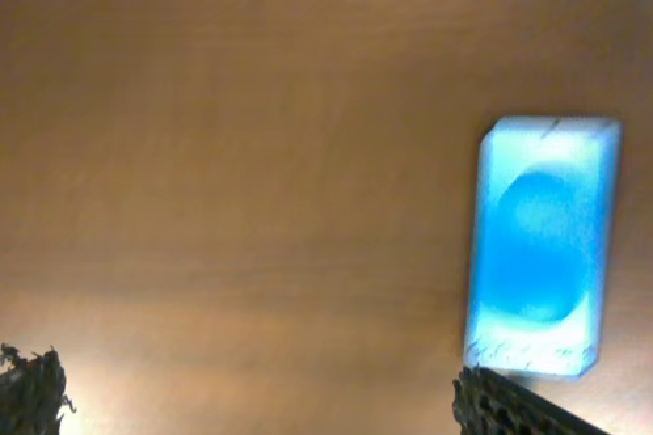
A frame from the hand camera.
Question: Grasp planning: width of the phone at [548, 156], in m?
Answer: My estimate is 0.084 meters.

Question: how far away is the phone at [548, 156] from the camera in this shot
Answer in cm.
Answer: 27.2 centimeters from the camera.

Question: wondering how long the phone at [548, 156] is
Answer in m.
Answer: About 0.172 meters, I think.

